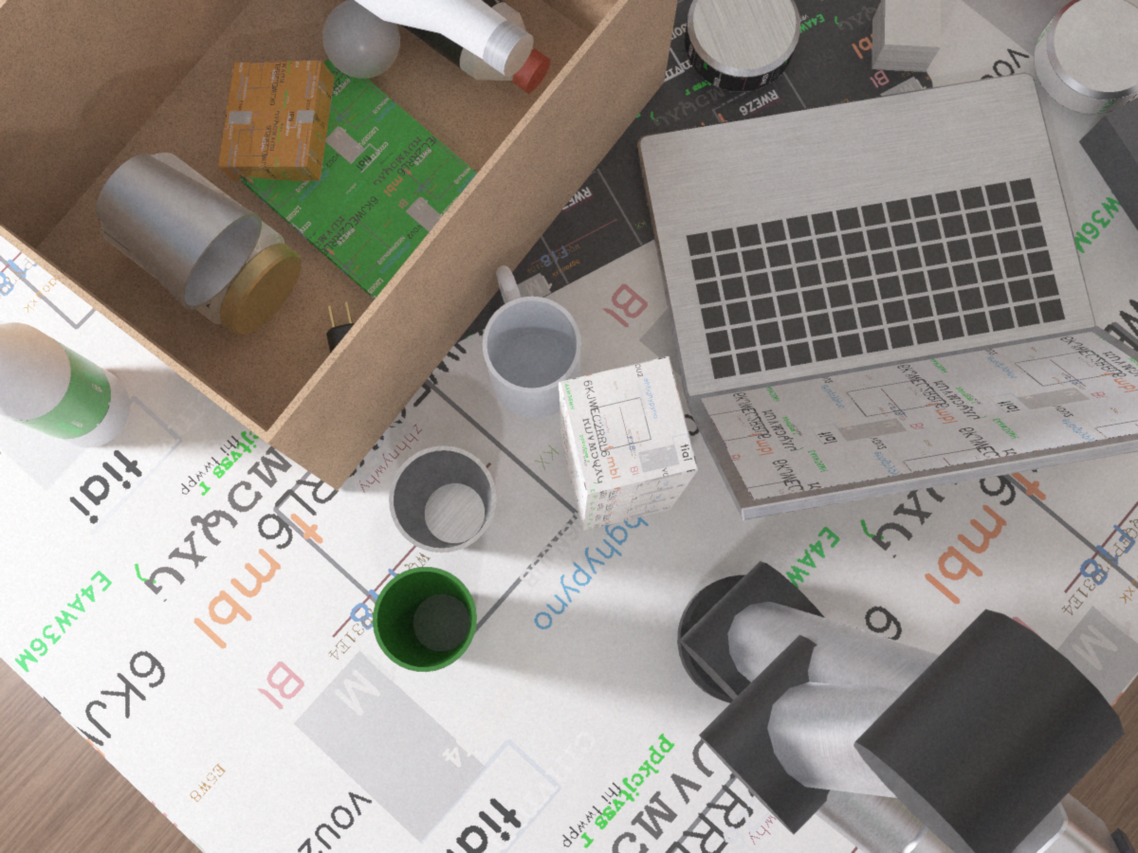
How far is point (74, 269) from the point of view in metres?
0.968

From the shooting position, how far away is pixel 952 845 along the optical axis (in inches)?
19.74

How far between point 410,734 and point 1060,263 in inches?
23.15

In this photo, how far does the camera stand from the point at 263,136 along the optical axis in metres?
0.948

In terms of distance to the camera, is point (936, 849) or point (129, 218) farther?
point (129, 218)

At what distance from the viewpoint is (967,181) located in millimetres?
970

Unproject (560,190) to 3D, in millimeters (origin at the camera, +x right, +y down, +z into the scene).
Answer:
(-6, -171, 935)

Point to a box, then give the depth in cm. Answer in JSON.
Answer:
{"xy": [625, 442], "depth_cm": 73.3}

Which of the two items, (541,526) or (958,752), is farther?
(541,526)

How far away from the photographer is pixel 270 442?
2.391ft

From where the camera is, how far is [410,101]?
99.1 cm

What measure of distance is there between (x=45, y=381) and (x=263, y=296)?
165 millimetres

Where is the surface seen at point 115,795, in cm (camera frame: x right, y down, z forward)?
(-54.6, 44.5, 155.4)

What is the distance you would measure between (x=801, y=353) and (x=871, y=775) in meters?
0.452

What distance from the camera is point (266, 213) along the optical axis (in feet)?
3.201

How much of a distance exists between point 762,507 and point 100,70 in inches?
21.50

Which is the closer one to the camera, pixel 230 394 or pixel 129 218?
pixel 129 218

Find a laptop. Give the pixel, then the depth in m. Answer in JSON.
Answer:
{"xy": [882, 297], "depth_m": 0.954}

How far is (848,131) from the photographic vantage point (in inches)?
38.45
